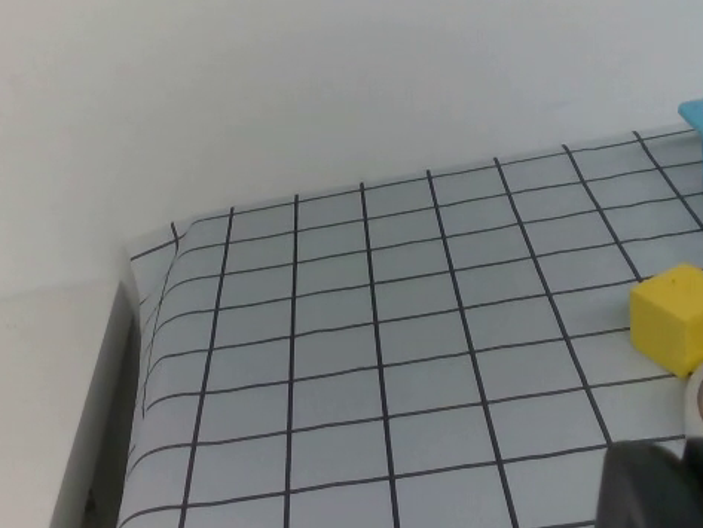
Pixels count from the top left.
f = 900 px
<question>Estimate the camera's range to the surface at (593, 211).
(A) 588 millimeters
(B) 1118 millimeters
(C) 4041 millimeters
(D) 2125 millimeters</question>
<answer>A</answer>
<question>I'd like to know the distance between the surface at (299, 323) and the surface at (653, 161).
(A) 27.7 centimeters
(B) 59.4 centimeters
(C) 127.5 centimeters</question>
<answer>A</answer>
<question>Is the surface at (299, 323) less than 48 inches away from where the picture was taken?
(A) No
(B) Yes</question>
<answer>B</answer>
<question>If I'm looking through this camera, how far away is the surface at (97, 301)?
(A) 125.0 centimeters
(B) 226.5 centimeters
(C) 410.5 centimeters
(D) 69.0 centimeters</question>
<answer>D</answer>
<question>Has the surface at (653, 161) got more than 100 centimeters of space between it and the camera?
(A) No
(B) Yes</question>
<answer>A</answer>
